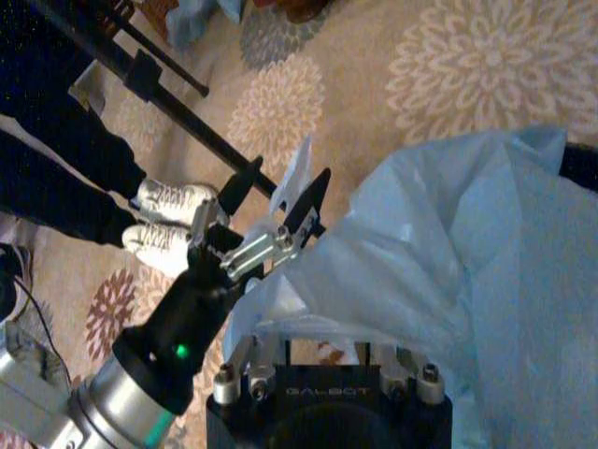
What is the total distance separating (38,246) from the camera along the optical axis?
121.9cm

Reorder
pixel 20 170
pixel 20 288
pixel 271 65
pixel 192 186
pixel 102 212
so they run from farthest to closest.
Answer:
1. pixel 20 288
2. pixel 271 65
3. pixel 192 186
4. pixel 102 212
5. pixel 20 170

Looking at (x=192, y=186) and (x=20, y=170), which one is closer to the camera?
(x=20, y=170)

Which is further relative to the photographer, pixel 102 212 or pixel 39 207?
pixel 102 212

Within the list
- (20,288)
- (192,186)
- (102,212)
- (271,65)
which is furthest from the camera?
(20,288)

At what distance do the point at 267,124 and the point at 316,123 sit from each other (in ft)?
0.518

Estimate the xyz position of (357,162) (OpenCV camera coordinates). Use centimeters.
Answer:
(12.9, -12.1, 70.7)

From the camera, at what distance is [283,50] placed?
966mm

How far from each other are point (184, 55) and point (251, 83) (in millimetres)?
440

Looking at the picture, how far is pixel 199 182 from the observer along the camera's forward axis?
2.911ft

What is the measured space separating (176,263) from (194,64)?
2.257 feet

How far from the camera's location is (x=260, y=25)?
1066 millimetres

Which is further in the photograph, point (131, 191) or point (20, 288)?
point (20, 288)

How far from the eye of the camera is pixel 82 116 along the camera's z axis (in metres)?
0.677

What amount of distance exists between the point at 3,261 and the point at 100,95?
692 millimetres

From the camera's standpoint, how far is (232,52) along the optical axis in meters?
1.086

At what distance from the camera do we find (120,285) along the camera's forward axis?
2.897ft

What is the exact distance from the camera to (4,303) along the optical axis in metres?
1.072

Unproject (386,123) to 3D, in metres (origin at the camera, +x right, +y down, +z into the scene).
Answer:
(0.196, -0.188, 0.707)

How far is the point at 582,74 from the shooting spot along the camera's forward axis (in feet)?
1.807

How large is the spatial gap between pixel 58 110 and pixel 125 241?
254 mm

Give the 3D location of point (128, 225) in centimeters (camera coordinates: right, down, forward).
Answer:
(-44.1, -1.1, 76.9)

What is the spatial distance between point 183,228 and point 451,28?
75.9 centimetres
